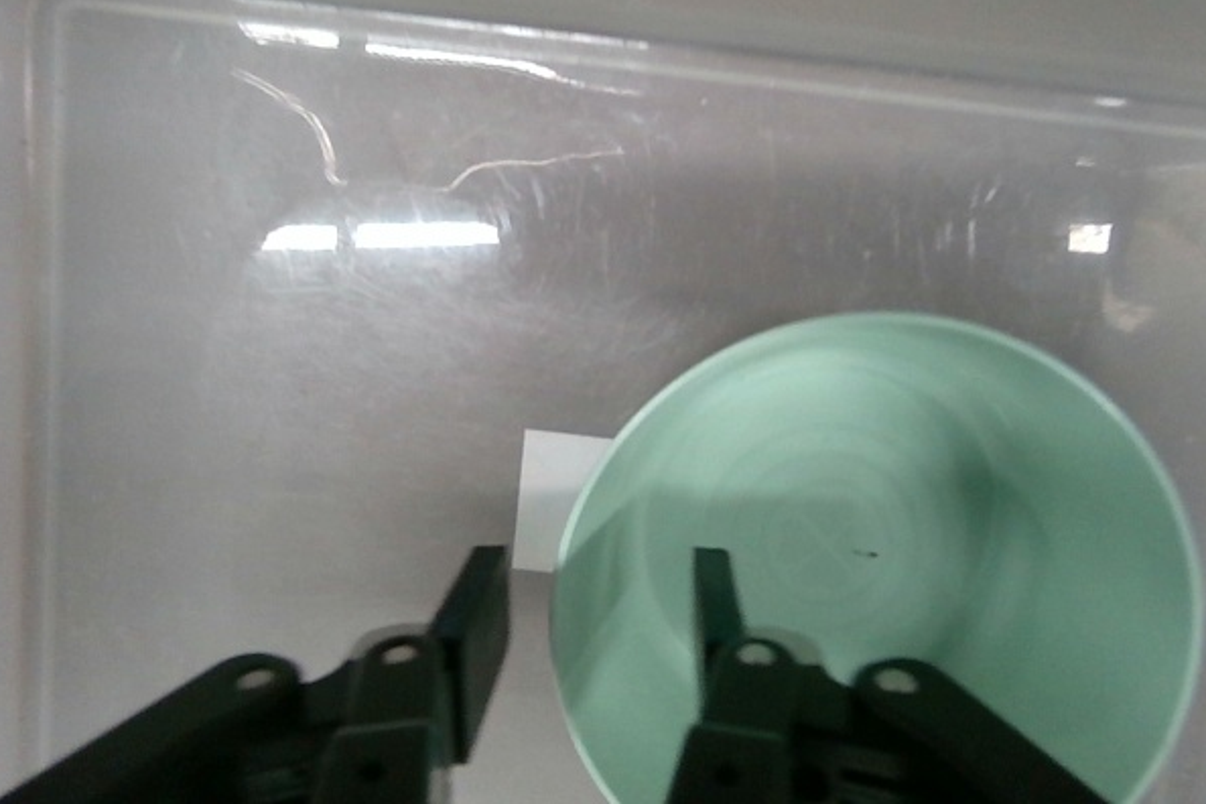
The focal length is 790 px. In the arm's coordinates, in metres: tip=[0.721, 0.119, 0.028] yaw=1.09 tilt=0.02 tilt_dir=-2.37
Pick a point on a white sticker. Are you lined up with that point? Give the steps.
White sticker: at (561, 459)
Spot straight below the gripper: (598, 614)
Gap right in the picture: about -0.010 m
Gap up in the picture: about 0.028 m
Picture right, in the arm's axes = (cos(yaw), sin(yaw)) = (cos(1.09), sin(1.09)) = (0.462, 0.887)
Picture up, in the arm's axes = (-sin(yaw), cos(yaw)) = (-0.887, 0.462)
Move = gap right * picture right + gap up * picture up = -0.010 * (0.462, 0.887) + 0.028 * (-0.887, 0.462) = (-0.029, 0.004) m
New position = tip + move = (0.721, 0.119) + (-0.029, 0.004) = (0.692, 0.123) m
Length of the move = sqrt((-0.029)^2 + 0.004^2) = 0.029 m
Lined up (within 0.02 m)? 0.029 >= 0.02, so no
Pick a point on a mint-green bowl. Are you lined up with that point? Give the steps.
Mint-green bowl: at (920, 490)
Spot straight below the gripper: (598, 614)
Gap right in the picture: about 0.077 m
Gap up in the picture: about 0.019 m
Picture right, in the arm's axes = (cos(yaw), sin(yaw)) = (cos(1.09), sin(1.09)) = (0.462, 0.887)
Picture up, in the arm's axes = (-sin(yaw), cos(yaw)) = (-0.887, 0.462)
Move = gap right * picture right + gap up * picture up = 0.077 * (0.462, 0.887) + 0.019 * (-0.887, 0.462) = (0.019, 0.077) m
New position = tip + move = (0.721, 0.119) + (0.019, 0.077) = (0.740, 0.196) m
Length of the move = sqrt(0.019^2 + 0.077^2) = 0.079 m
Lined up (within 0.02 m)? 0.079 >= 0.02, so no
